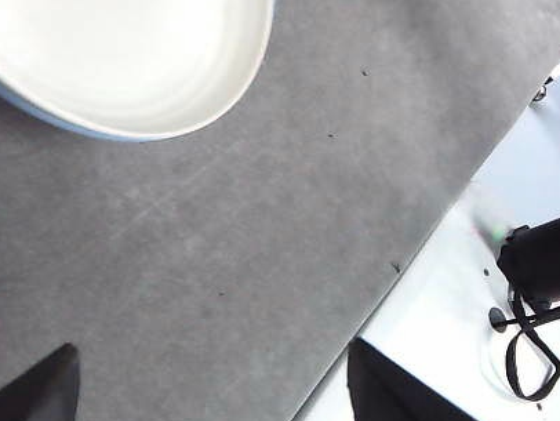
Input: Does the white plate at pixel [105, 2] appear on the left or right relative to the tool tip?
Output: left
Input: What is the vertical displacement of the white plate at pixel [105, 2] from the gripper axis in the end effector's frame? I need it in centimeters.
Output: up by 5.7 cm
Input: how far ahead of the gripper tips is the white plate at pixel [105, 2] along its axis
I need it in centimeters.
Output: 26.2 cm
